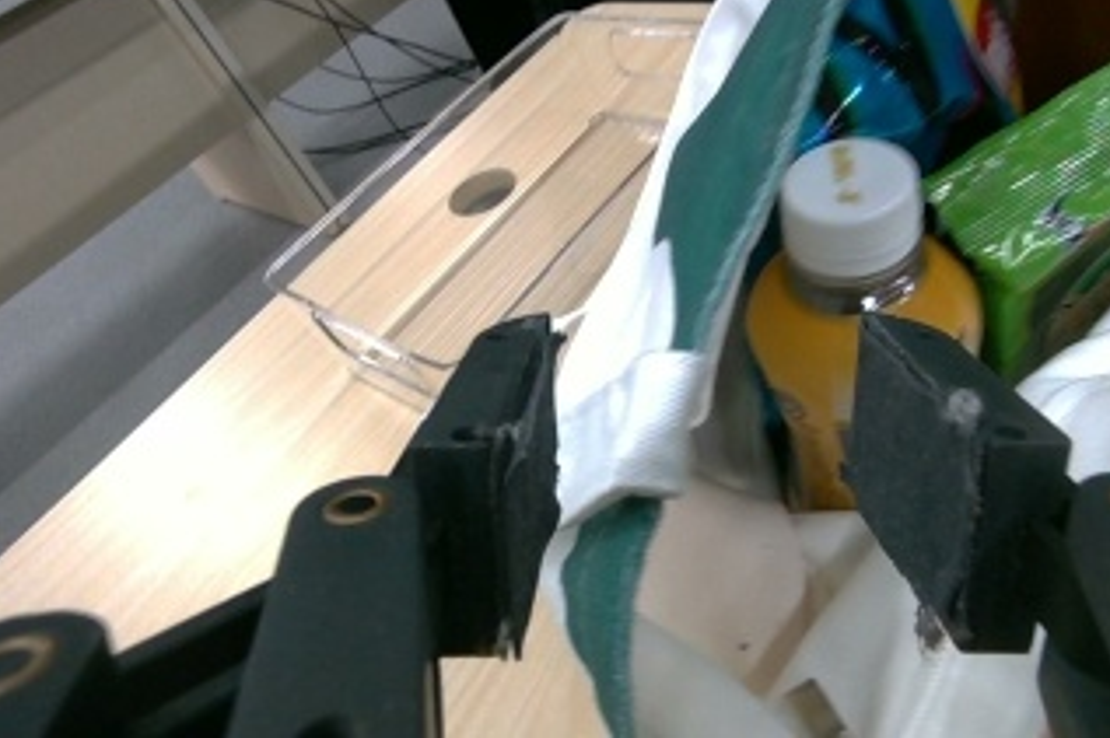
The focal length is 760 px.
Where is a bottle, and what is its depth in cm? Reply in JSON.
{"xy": [856, 264], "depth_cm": 17.1}
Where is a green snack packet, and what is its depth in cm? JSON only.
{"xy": [1066, 201], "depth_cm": 19.6}
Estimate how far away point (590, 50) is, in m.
0.62
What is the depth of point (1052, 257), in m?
0.20
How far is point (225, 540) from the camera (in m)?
0.38
